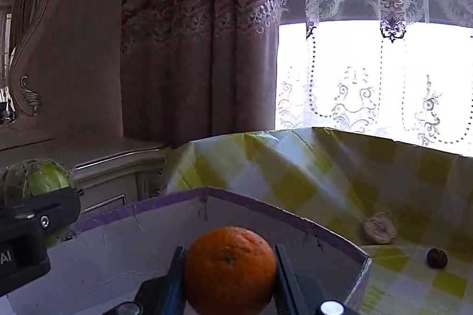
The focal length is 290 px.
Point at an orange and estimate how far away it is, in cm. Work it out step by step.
Location: (231, 275)
Endpoints: (183, 275), (275, 275)
Apparent size = 275 − 183 = 92 px
Actual size ≈ 3.3 cm
Distance = focal length × actual size / apparent size = 290 × 3.3 / 92 = 10.4 cm
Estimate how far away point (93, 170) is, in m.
0.509
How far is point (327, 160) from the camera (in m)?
0.547
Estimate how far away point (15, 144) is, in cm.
72.1
